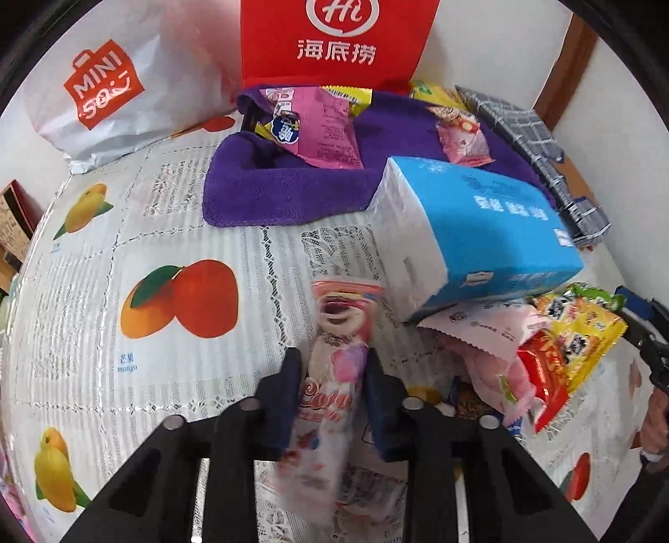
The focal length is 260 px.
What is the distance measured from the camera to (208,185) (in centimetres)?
15.1

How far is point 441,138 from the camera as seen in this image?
0.824ft

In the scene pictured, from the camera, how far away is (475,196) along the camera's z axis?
120 millimetres

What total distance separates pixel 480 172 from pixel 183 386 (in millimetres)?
222

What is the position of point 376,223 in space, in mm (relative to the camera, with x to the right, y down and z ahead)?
(32, -45, 167)

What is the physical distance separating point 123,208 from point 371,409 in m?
0.242

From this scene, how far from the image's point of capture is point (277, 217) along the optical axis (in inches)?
6.39

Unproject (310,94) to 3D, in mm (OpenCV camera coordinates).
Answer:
(-15, -160, 165)

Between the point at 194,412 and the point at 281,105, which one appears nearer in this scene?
the point at 194,412

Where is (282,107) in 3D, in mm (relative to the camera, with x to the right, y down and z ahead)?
(-37, -143, 161)

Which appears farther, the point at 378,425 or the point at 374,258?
the point at 374,258

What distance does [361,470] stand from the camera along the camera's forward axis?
0.333 feet

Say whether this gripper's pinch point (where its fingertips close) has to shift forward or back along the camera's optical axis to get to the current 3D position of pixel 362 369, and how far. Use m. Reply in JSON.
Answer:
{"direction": "back", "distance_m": 0.027}

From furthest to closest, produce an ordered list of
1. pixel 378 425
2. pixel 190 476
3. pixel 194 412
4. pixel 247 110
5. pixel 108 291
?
1. pixel 247 110
2. pixel 108 291
3. pixel 194 412
4. pixel 378 425
5. pixel 190 476

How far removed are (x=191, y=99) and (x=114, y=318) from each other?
25.2 cm

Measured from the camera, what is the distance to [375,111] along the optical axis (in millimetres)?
274

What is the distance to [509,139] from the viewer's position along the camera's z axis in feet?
0.851

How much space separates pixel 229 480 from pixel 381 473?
8.6cm

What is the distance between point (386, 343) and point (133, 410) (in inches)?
5.92

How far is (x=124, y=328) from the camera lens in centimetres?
12.0

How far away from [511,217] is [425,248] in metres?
0.067

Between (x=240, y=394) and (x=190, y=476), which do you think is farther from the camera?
(x=240, y=394)

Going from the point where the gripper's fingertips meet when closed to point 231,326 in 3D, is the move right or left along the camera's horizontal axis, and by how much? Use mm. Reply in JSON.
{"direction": "left", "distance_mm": 54}

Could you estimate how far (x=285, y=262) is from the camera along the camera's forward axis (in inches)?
6.14

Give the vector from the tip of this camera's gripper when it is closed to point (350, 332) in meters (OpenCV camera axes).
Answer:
(0.009, -0.016, -0.020)

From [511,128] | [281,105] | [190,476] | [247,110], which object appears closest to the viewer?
[190,476]

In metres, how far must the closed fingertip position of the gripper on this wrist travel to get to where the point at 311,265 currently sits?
0.058
